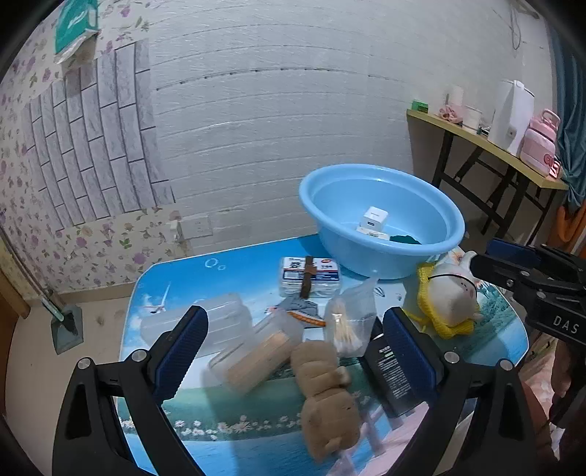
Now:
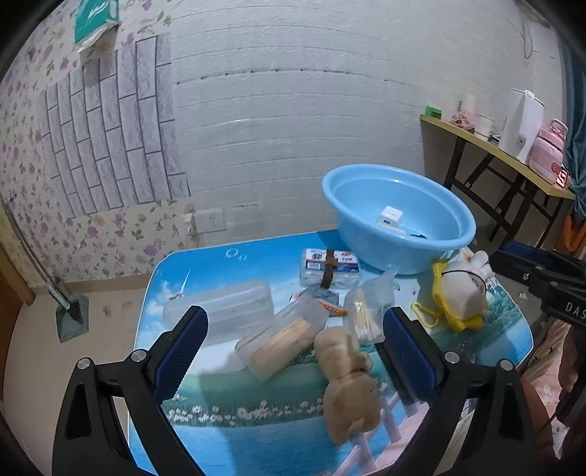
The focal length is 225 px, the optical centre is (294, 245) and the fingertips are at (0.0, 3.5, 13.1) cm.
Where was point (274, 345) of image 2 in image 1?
[250, 361]
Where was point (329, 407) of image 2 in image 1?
[305, 424]
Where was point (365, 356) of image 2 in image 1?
[343, 371]
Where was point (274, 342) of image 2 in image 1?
[250, 357]
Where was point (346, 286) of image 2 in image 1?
[327, 295]
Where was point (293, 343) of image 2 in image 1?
[270, 358]
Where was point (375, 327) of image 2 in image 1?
[355, 339]
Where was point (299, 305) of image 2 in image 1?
[275, 318]
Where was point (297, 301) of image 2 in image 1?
[273, 315]
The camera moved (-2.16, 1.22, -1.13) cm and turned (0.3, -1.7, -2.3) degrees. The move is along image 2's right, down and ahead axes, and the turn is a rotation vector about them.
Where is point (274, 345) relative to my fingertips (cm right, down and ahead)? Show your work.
Same point in image 1: (250, 361)
Lens distortion: too large to triangulate
Estimated depth ≈ 19.1 cm
Right of the camera ≈ -1.9 cm
Down from the camera ≈ 9.2 cm
Offset = (right, down, depth) - fingertips = (-1.9, 9.2, 19.1) - (0.0, 3.5, 13.1) = (-1.9, 5.7, 6.0) cm
Is that point where the fingertips would close? no
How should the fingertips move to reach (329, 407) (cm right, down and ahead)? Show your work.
Same point in image 1: (305, 424)
Lens distortion: too large to triangulate
Estimated depth ≈ 15.3 cm
Right of the camera ≈ 2.9 cm
Down from the camera ≈ 13.7 cm
Offset = (right, down, depth) - fingertips = (2.9, 13.7, 15.3) - (0.0, 3.5, 13.1) = (2.9, 10.2, 2.2) cm
Is that point where the fingertips would close? no
